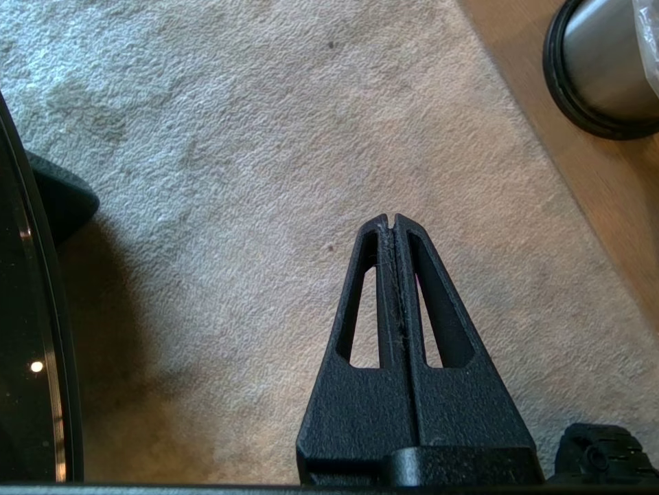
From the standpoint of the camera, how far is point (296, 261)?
62.7cm

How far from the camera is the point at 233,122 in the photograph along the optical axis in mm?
630

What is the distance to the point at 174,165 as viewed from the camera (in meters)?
0.633

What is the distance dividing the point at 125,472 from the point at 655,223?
0.827m

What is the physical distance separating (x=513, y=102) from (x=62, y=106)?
0.624 m

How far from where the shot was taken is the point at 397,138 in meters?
0.622

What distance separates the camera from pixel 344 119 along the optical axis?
2.050ft

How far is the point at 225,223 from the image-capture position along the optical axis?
0.630 meters

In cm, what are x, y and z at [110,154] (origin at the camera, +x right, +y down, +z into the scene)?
(-30.1, -12.8, 63.7)

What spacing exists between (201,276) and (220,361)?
12.0cm

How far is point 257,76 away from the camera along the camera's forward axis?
2.064 feet

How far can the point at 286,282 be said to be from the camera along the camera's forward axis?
2.058ft

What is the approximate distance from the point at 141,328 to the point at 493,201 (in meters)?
0.520

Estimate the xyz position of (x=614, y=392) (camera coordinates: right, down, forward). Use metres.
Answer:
(0.403, 0.206, 0.610)

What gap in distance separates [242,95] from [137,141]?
158mm

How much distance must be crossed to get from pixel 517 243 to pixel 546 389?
209 mm

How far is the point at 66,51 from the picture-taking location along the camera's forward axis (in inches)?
25.22

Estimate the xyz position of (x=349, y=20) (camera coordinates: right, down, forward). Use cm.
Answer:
(2.8, -31.2, 62.5)
